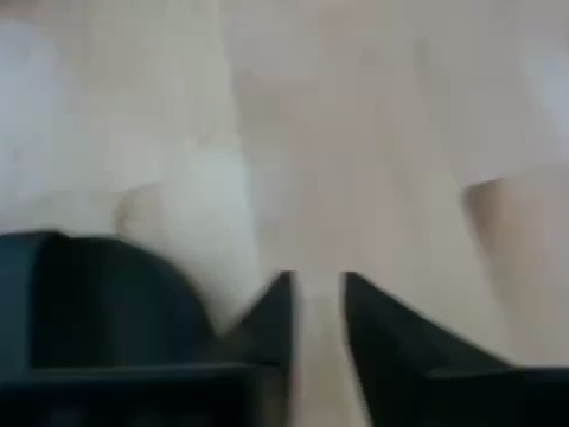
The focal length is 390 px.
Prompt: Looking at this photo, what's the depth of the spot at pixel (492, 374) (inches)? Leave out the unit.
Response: 1.7

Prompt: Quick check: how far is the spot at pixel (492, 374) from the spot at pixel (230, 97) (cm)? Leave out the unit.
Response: 18.1

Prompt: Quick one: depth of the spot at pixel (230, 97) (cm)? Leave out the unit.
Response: 19.8

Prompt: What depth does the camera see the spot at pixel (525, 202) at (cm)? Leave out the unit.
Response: 15.0

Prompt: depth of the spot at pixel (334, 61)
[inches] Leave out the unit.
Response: 7.5

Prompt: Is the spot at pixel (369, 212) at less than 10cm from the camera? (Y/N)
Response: N

